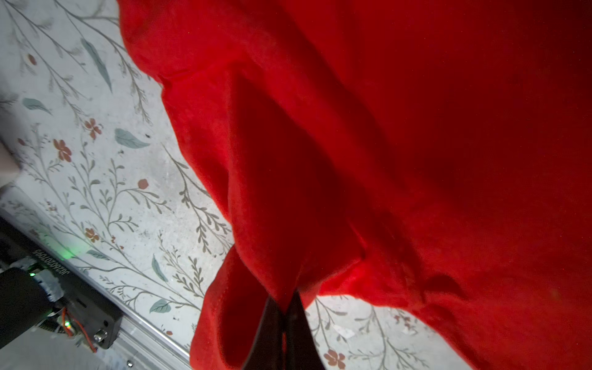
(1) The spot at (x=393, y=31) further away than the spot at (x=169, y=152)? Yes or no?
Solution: no
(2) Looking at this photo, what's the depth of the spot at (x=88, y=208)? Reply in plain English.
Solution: The spot at (x=88, y=208) sits about 0.191 m away.
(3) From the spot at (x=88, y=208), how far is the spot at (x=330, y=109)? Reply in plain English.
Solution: It comes to 0.229 m.
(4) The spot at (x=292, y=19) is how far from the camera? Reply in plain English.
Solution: 0.097 m from the camera.
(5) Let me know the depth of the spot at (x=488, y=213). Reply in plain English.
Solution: Around 0.101 m.
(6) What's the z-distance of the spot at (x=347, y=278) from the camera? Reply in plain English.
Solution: 0.131 m or so.
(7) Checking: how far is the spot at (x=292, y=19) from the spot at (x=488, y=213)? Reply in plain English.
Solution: Around 0.129 m.
